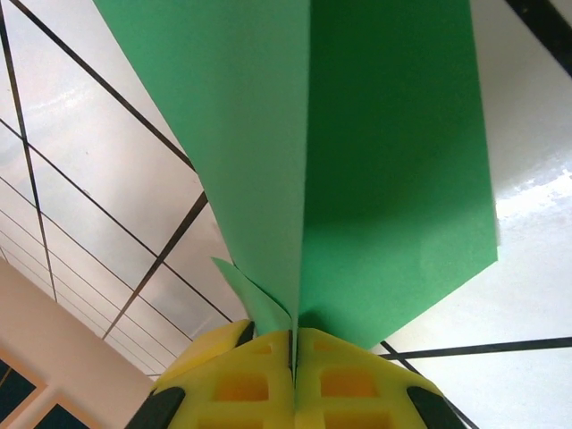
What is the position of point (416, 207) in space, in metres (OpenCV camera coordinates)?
(0.032, -0.003, 0.087)

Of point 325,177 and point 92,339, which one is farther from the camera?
point 92,339

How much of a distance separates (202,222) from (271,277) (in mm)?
38

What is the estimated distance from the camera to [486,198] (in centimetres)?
7.9

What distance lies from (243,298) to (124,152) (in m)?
0.089

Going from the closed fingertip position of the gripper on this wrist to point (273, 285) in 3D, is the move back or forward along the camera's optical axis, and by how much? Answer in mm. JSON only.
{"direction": "forward", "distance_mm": 57}

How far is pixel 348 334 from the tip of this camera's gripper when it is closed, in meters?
0.045

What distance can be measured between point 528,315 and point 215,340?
10.0cm

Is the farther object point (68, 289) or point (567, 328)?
point (68, 289)

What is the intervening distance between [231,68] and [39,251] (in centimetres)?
39.7

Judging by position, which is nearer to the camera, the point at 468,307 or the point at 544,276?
the point at 544,276

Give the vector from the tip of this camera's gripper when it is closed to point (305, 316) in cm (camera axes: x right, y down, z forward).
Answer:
(0.5, 0.3, 4.1)

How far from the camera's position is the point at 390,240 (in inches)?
3.80

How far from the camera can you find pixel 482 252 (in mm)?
88

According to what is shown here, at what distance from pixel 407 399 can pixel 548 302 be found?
0.183 ft

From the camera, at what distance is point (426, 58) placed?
66 millimetres

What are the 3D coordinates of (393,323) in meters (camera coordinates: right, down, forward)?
(0.037, 0.036, 0.120)

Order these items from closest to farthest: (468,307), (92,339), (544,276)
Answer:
1. (544,276)
2. (468,307)
3. (92,339)

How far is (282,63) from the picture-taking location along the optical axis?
8.2 centimetres

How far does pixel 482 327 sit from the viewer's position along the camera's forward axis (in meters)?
0.107

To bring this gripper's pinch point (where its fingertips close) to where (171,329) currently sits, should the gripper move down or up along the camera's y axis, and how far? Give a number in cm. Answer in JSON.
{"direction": "down", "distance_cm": 6.3}

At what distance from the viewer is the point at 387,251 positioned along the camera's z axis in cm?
10.0

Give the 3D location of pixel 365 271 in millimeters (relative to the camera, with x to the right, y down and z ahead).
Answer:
(24, 16, 108)

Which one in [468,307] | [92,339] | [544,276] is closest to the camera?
[544,276]

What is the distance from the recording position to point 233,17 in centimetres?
8.2

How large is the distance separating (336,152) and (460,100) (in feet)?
0.097

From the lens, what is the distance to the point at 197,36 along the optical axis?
0.091 meters
